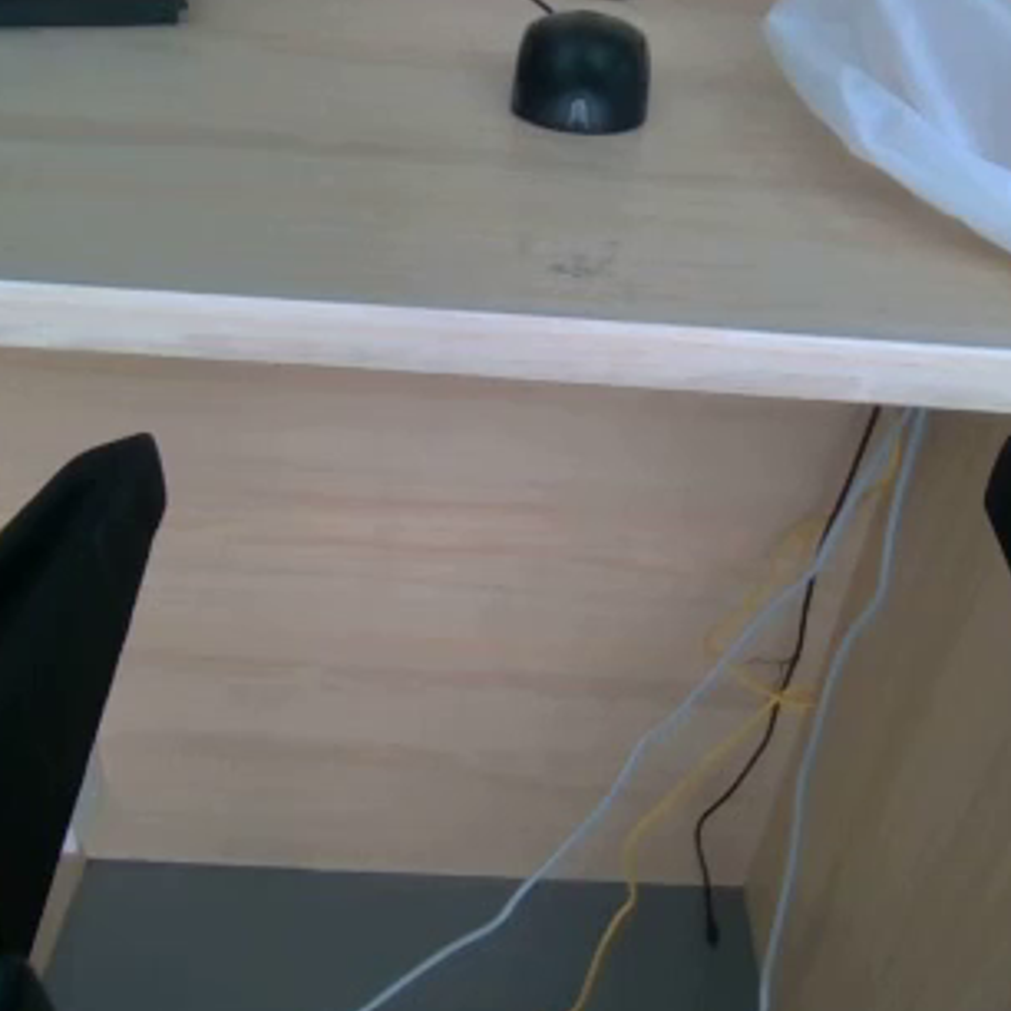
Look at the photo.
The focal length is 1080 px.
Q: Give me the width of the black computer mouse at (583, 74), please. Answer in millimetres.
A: It measures about 46 mm.
